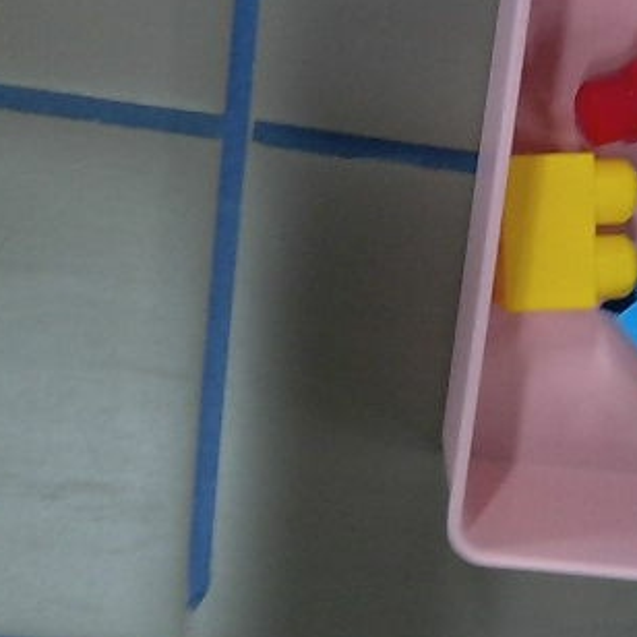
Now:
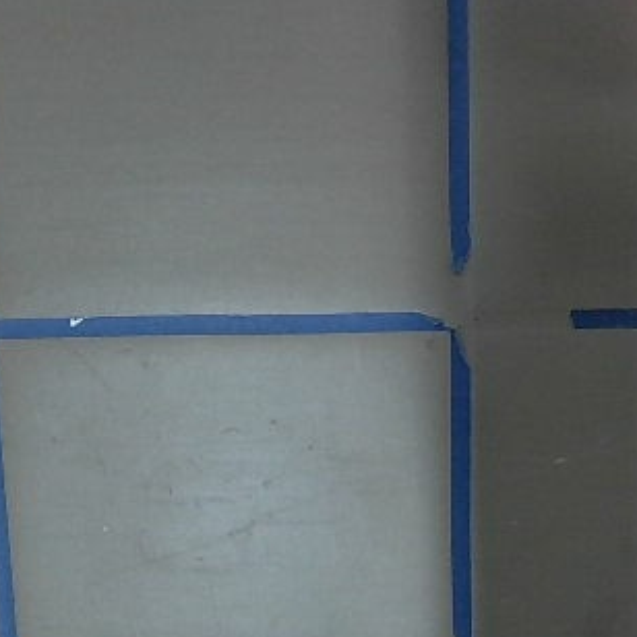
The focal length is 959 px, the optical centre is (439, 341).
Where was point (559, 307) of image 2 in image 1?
out of view
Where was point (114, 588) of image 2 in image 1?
out of view
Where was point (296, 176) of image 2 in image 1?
[23, 492]
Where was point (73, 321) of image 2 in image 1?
out of view
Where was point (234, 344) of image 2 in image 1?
out of view
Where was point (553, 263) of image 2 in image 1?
[302, 610]
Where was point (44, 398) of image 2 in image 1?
out of view
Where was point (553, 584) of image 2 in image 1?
out of view
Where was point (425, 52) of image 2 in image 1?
[182, 378]
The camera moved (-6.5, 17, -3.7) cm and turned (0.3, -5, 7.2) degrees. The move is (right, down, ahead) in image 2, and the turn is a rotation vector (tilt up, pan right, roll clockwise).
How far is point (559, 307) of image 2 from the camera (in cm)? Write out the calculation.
Match in image 1: out of view, so can't triangulate
Estimated depth: about 48.5 cm
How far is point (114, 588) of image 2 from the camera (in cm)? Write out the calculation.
Match in image 1: out of view, so can't triangulate
Estimated depth: about 50.3 cm
